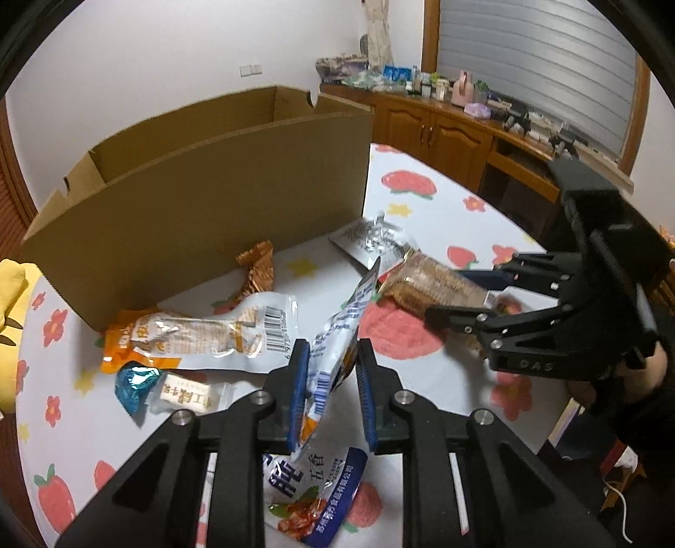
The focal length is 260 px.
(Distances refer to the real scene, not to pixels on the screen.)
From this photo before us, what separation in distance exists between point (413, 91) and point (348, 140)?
1654mm

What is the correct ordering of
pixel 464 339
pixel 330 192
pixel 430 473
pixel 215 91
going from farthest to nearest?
pixel 215 91
pixel 330 192
pixel 464 339
pixel 430 473

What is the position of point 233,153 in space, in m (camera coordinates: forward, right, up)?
(0.150, -0.068, 0.080)

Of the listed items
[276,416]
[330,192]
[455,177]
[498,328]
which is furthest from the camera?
[455,177]

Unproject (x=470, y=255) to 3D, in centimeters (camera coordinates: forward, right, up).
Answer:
(25.0, 13.9, 2.0)

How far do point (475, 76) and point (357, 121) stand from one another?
1.717 meters

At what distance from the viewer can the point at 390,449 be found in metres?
0.064

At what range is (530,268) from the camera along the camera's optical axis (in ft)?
0.558

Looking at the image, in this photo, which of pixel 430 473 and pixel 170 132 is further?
pixel 170 132

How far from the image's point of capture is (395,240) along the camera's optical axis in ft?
0.767

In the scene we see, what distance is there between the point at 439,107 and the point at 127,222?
148.5cm

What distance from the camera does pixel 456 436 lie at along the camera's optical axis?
61 mm

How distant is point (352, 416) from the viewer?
14.6cm

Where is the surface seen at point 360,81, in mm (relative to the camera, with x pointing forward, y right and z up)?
(1456, 163, 1333)

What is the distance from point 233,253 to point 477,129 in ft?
4.136

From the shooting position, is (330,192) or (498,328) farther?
(330,192)

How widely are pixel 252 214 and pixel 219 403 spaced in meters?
0.141

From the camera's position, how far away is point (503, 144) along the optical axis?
0.937m

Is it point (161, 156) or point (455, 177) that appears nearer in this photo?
point (161, 156)

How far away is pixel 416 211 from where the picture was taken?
297 mm

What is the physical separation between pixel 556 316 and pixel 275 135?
8.47 inches

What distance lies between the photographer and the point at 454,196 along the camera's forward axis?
1.068 ft

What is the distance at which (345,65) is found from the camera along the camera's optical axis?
151.0 centimetres
